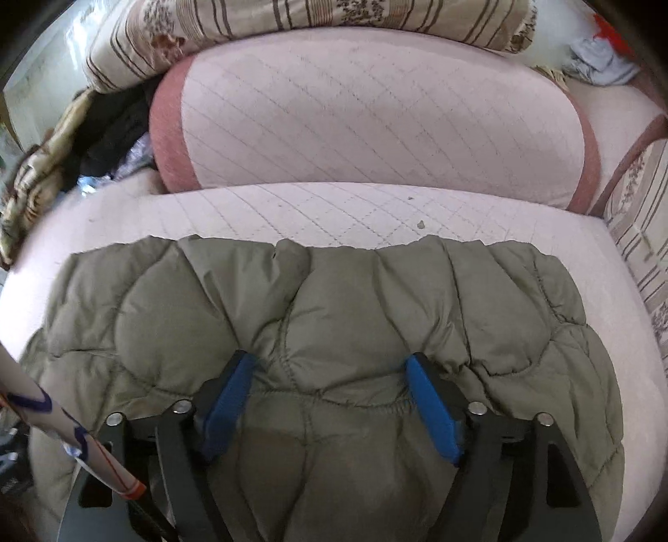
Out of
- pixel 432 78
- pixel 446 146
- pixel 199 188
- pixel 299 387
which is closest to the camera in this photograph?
pixel 299 387

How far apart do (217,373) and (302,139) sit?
0.929 feet

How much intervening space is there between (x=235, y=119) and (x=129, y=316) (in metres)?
0.28

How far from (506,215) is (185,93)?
1.549 feet

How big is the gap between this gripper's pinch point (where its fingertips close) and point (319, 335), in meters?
0.03

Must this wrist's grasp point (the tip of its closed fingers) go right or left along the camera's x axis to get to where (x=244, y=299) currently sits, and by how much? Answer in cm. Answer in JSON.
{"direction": "left", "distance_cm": 4.2}

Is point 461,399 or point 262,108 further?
point 262,108

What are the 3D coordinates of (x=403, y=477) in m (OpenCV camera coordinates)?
(0.028, 0.073, 0.076)

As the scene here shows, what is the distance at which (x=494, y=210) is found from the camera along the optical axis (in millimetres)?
285

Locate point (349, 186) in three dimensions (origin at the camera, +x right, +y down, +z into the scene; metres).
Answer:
(0.024, -0.126, 0.302)

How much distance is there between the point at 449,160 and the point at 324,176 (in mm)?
171

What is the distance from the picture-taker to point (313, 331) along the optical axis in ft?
0.36

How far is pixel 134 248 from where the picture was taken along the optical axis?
122 mm

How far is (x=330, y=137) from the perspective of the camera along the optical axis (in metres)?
0.28

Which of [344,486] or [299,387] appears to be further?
[299,387]

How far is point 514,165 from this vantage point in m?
0.27

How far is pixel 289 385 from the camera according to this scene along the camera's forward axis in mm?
106

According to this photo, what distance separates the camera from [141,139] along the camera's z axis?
31.5 centimetres

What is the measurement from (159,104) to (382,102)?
32.7cm

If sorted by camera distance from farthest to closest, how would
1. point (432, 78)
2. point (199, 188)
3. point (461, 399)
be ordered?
point (199, 188) → point (432, 78) → point (461, 399)

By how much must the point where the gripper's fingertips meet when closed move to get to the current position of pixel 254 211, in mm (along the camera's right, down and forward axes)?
(-88, -124, 147)

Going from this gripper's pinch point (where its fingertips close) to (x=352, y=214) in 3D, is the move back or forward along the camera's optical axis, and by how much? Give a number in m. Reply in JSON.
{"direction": "forward", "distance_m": 0.139}

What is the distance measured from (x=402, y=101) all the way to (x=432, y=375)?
0.30 m

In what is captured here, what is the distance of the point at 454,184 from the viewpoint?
1.011ft

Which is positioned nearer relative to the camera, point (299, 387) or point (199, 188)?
point (299, 387)

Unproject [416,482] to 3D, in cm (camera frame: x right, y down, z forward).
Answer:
(3.4, 7.6, 7.4)

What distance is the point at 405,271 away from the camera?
0.421 feet
